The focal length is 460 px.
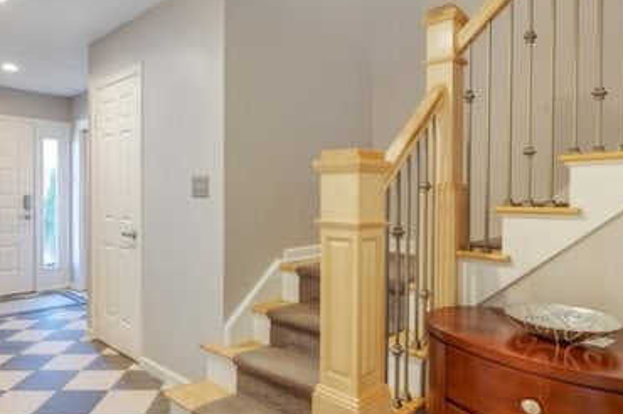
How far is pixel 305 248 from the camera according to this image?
9.89ft

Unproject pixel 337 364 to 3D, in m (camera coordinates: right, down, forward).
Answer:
(0.08, 0.51, 1.51)

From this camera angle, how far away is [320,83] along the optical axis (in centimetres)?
307

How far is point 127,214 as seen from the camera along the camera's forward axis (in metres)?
3.28

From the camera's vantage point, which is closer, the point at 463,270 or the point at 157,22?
the point at 463,270

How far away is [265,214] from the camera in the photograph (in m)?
2.76

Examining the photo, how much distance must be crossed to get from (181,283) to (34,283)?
369 cm

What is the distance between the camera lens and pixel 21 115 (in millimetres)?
5243

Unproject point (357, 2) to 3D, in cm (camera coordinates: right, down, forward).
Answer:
(32, -148, 333)

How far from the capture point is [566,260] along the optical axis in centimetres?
167

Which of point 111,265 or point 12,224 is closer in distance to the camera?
point 111,265

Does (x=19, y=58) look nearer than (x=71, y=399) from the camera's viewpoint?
No

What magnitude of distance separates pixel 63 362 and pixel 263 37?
8.74 feet

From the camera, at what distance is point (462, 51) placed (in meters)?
1.89

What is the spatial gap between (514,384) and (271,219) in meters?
1.74

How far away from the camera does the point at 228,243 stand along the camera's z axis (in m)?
2.55

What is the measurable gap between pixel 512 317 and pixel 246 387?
1.38 m

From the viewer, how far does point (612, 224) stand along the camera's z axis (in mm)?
1568

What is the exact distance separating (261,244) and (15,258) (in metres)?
4.07

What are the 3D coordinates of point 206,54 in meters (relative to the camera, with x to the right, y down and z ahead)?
(-0.62, -0.88, 2.60)

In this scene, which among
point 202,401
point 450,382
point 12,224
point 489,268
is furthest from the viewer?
point 12,224

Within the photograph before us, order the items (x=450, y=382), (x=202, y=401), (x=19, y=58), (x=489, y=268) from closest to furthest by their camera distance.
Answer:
1. (x=450, y=382)
2. (x=489, y=268)
3. (x=202, y=401)
4. (x=19, y=58)

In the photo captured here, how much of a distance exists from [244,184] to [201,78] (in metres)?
0.67
